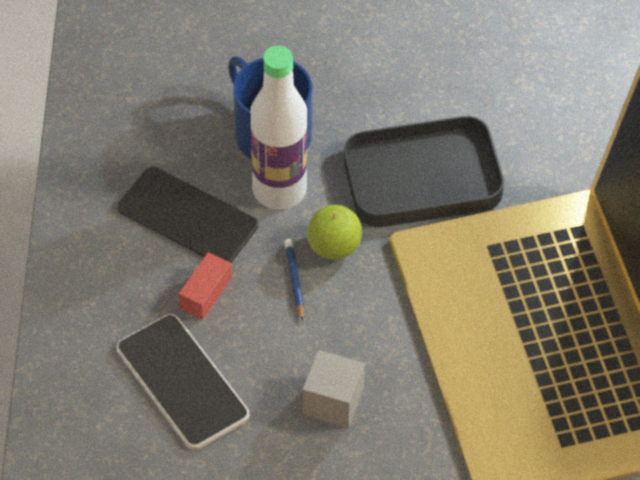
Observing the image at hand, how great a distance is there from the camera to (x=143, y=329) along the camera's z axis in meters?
2.74

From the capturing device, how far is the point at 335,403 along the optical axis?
2647 millimetres

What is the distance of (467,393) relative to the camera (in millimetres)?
2690

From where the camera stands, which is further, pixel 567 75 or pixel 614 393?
pixel 567 75

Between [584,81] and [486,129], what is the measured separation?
0.482 ft

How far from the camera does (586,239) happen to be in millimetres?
2802

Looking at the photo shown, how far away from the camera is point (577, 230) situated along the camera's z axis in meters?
2.81

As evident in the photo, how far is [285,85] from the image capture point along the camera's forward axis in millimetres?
2684

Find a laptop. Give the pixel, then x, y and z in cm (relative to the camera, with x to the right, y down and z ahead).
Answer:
(539, 323), at (23.5, 8.9, 274.0)

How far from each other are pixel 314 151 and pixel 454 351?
1.021 feet

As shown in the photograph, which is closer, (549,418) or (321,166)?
(549,418)

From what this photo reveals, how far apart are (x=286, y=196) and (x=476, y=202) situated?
209 mm

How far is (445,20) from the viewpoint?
2.99 m

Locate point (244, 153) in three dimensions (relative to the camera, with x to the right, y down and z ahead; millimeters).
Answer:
(-85, -97, 2879)

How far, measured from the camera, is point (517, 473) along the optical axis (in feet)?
8.64

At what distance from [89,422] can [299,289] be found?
0.896 ft

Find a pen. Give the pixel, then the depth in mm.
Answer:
(294, 276), 2777 mm

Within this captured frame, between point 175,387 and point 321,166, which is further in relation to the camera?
point 321,166

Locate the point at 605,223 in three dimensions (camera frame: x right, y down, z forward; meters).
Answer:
(0.313, -0.018, 2.811)
